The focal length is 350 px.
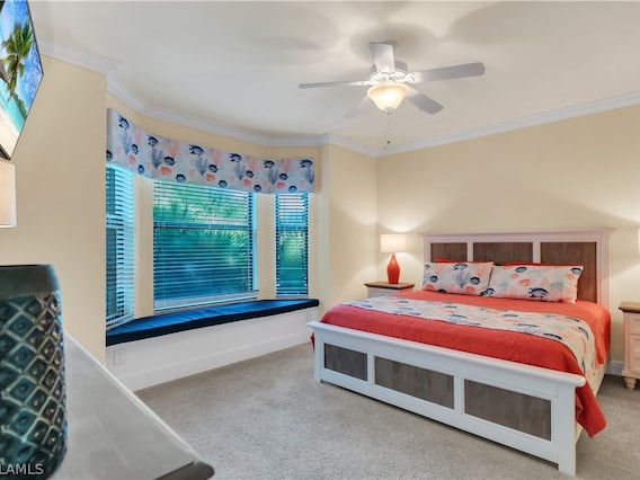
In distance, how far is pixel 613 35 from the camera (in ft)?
7.63

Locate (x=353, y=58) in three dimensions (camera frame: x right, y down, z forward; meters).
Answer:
(0.25, -1.35, 2.58)

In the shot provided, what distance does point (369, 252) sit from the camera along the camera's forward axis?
5.15m

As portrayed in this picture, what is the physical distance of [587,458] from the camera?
201cm

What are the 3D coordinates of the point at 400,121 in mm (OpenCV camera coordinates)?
(923, -1360, 3971)

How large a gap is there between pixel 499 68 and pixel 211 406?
3525mm

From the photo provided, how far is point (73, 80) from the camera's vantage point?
252 centimetres

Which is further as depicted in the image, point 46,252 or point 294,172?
point 294,172

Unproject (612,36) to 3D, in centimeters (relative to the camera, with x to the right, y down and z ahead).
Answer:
(199, -138, 234)

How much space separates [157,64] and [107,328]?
7.30ft

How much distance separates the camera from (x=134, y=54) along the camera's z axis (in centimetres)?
258

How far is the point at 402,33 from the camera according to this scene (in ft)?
7.53

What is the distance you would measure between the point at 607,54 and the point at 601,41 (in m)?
0.26

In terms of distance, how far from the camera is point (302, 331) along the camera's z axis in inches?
174

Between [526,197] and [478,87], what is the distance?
151 centimetres

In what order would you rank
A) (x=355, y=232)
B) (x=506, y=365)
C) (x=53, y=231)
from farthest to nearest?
(x=355, y=232)
(x=53, y=231)
(x=506, y=365)

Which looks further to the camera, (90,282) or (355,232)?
(355,232)

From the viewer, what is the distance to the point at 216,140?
4.15m

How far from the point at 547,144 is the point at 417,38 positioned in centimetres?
232

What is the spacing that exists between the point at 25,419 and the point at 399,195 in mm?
4949

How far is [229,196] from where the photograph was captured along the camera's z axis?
4.31 meters

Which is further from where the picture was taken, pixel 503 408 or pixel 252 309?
pixel 252 309

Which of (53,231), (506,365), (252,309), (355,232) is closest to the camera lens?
(506,365)
